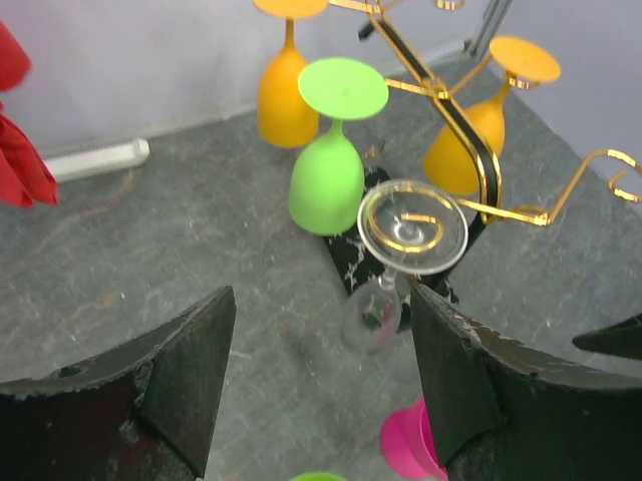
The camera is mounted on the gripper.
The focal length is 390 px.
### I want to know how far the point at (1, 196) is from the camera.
34.3 cm

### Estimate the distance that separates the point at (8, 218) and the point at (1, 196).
26.0 cm

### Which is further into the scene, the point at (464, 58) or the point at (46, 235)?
the point at (464, 58)

